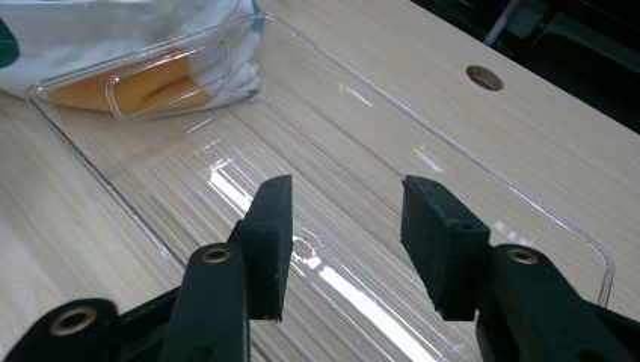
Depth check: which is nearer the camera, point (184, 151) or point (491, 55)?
point (184, 151)
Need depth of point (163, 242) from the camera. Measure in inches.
7.9 inches
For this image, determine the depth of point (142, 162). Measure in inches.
9.0 inches
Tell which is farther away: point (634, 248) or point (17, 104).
point (634, 248)
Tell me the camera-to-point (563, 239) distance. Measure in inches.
10.7 inches
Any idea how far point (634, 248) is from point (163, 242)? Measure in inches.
14.9 inches
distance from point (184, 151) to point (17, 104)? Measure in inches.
4.8 inches
